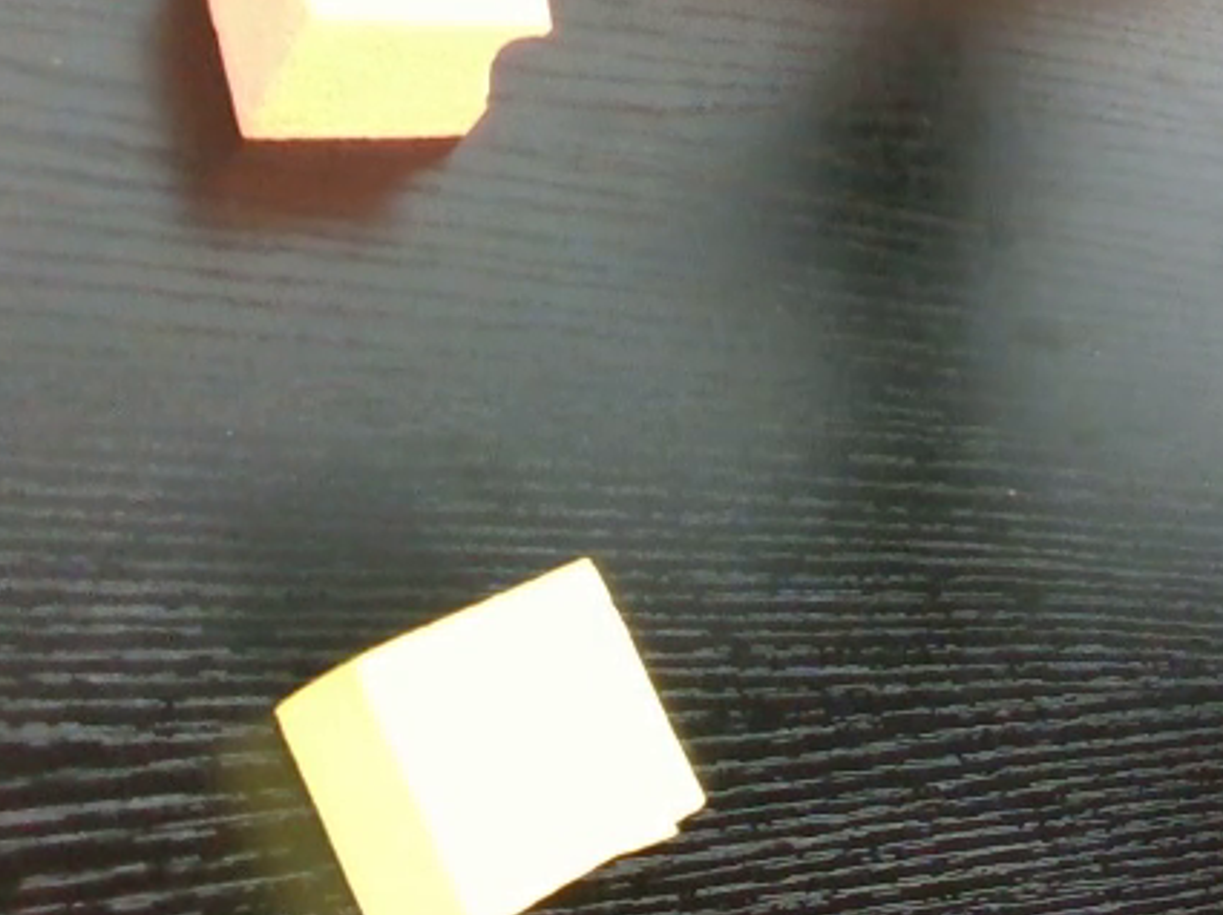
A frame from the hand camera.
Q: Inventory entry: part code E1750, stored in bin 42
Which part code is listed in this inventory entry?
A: The part code listed is E1750.
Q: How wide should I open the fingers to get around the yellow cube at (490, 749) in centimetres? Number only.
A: 4.8
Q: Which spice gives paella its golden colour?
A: Saffron
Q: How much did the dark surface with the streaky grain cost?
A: The photo can't tell me that.
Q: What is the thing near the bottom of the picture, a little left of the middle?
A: A pale yellow block
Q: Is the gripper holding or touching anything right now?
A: No gripper can be clearly seen in the photo, and nothing appears to be held.
